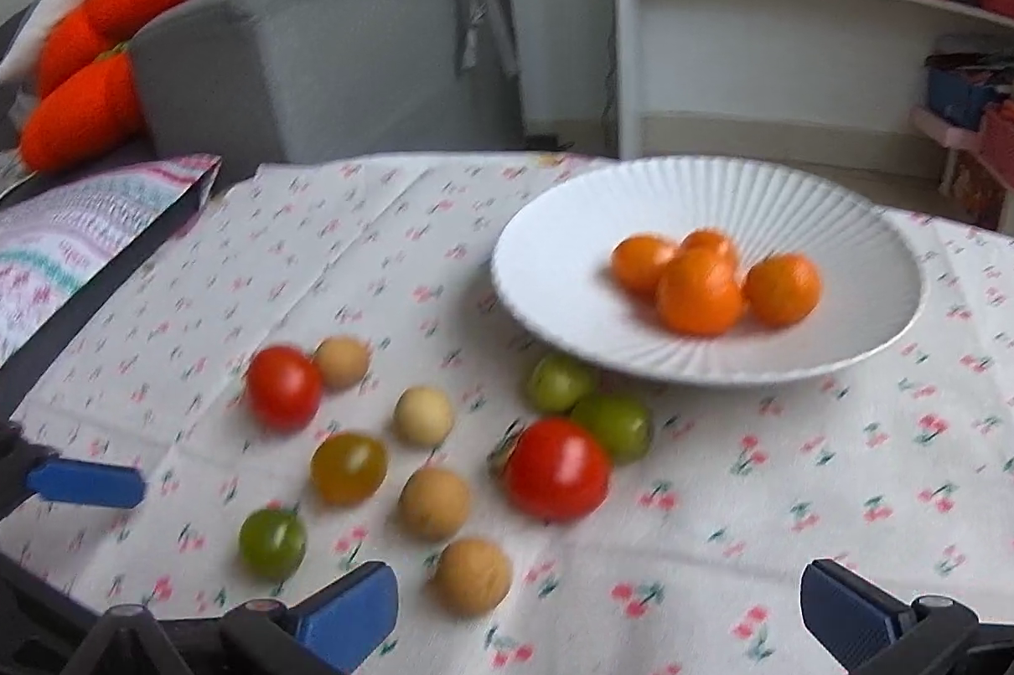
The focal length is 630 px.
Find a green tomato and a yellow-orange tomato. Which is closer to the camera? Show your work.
Green tomato: at (272, 543), depth ~ 20.2 cm
Yellow-orange tomato: at (349, 468), depth ~ 22.4 cm
Compare the depths: 20.2 < 22.4
Answer: green tomato
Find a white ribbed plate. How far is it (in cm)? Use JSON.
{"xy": [554, 270], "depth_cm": 30.4}
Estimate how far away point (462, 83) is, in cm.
83.5
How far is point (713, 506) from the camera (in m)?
0.229
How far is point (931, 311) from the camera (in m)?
0.310
